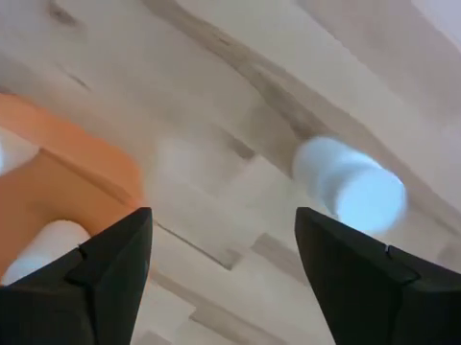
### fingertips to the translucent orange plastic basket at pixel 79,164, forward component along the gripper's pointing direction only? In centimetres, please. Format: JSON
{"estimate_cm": 11.4}

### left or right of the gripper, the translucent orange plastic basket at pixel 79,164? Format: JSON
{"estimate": "left"}

